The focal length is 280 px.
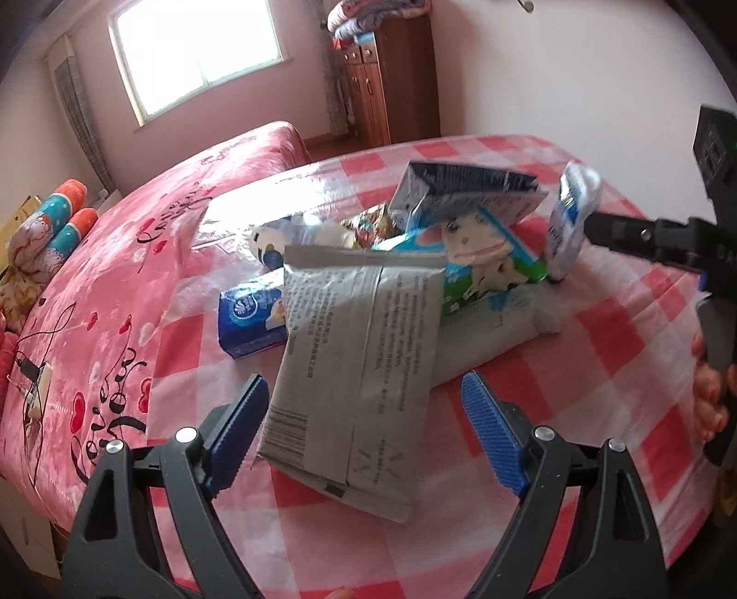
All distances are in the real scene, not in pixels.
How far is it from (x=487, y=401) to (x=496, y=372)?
8.0 cm

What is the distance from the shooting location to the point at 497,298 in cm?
16.6

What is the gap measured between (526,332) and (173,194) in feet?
3.68

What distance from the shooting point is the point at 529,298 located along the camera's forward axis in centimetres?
16.1

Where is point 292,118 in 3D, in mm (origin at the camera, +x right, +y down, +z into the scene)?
(-625, -1595, 2046)

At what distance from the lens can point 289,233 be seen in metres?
0.23

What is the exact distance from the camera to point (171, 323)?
225mm

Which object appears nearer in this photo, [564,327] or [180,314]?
[564,327]

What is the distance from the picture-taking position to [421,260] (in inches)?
6.08

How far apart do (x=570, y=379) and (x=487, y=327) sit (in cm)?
7.1

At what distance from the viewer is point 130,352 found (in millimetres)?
356

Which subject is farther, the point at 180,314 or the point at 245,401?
the point at 180,314

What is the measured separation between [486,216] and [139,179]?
3043 mm

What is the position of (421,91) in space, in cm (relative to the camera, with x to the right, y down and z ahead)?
(30.8, -111.6, 118.4)

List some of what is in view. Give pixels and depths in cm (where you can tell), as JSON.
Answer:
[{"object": "pink printed cover", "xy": [115, 286]}, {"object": "white pouch", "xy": [574, 217], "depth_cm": 13.6}, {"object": "red-and-white checked tablecloth", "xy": [613, 350]}, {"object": "wooden cabinet", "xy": [392, 79], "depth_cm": 110.6}, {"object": "green cartoon wrapper", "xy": [479, 263], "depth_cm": 14.7}, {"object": "blue tissue pack", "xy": [251, 318], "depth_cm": 18.2}]

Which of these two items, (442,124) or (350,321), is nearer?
(350,321)

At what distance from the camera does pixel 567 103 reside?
505mm

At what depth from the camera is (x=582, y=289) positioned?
0.18m
